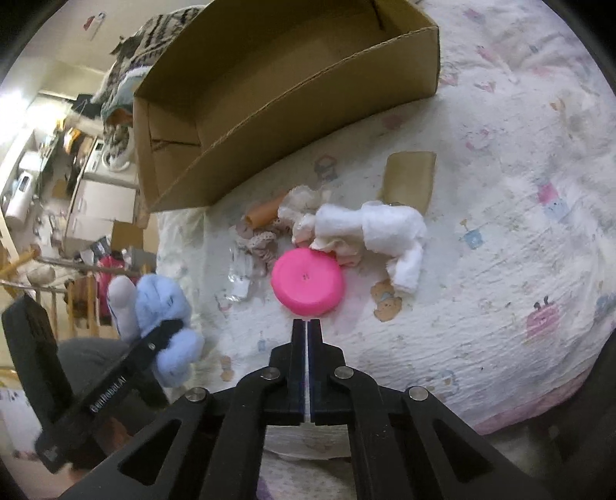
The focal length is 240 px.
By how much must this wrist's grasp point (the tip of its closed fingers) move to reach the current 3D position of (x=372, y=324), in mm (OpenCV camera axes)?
(38, -3, 4)

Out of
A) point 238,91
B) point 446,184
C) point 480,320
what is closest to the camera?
point 480,320

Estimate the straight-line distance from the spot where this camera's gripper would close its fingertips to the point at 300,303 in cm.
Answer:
2.0

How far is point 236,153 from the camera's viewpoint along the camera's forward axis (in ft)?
0.533

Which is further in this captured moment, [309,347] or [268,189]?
[268,189]

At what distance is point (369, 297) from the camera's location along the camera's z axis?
0.144m

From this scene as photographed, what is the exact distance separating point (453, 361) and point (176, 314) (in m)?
0.201

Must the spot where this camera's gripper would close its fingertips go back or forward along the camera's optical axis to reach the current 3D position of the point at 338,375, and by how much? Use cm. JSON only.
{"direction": "back", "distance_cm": 5.1}

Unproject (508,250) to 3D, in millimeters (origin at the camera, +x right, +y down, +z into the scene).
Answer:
(105, -9, 89)

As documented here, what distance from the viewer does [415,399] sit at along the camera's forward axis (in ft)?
0.203

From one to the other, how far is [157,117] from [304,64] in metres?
0.194

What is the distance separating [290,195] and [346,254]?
57 mm

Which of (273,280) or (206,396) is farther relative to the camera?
(273,280)

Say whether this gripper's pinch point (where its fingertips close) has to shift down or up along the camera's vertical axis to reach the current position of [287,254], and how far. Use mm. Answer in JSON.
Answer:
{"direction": "up", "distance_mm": 45}

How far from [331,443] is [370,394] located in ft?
0.351

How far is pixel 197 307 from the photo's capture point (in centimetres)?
26.7

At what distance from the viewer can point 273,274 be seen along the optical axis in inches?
5.96

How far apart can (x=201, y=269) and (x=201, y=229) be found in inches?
1.87

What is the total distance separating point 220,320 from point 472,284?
8.81 inches

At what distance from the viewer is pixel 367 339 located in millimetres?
131

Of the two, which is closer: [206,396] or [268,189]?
[206,396]

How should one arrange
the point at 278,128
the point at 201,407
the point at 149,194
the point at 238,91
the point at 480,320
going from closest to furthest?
the point at 201,407
the point at 480,320
the point at 278,128
the point at 149,194
the point at 238,91

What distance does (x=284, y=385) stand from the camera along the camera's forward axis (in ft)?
0.255

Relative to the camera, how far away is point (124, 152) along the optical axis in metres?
0.651

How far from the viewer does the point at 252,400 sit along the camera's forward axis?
6.5 centimetres

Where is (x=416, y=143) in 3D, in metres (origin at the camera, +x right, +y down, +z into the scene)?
(0.076, -0.086, 0.136)

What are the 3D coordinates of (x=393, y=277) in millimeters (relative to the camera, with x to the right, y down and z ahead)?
(46, 6, 120)
